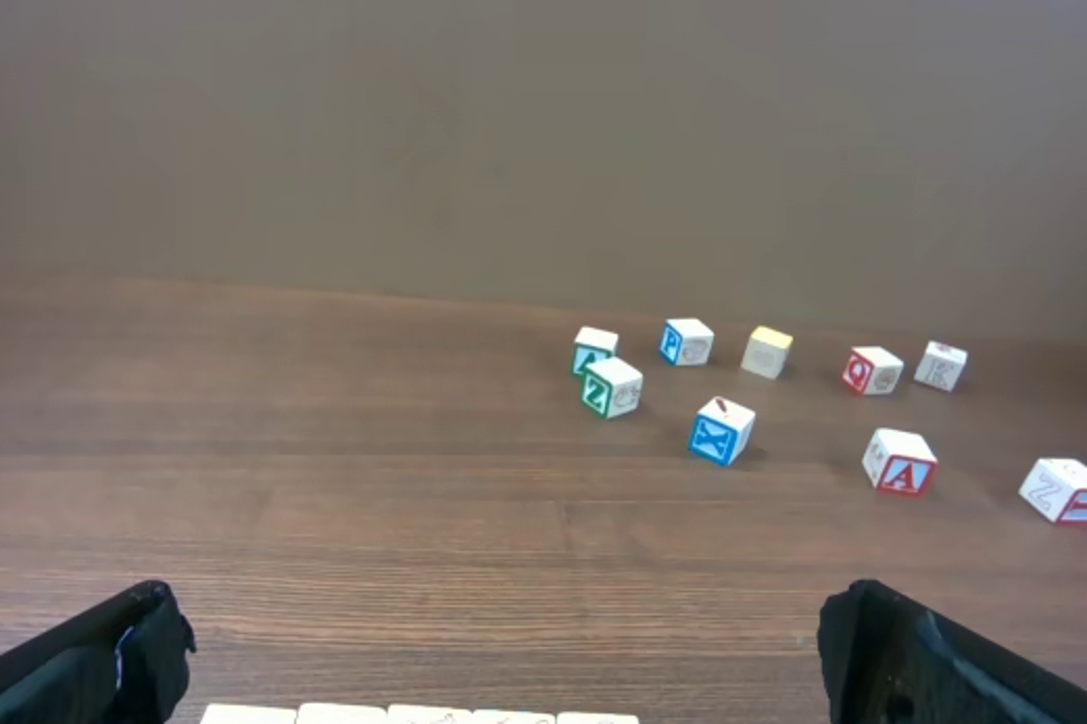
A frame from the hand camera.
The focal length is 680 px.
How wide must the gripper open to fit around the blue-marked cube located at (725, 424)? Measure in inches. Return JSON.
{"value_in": 1.3}
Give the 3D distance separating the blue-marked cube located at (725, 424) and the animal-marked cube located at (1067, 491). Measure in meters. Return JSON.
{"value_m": 0.215}
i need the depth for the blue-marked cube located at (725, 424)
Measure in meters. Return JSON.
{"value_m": 0.430}
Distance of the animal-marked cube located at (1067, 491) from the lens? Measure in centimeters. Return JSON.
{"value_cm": 41.6}
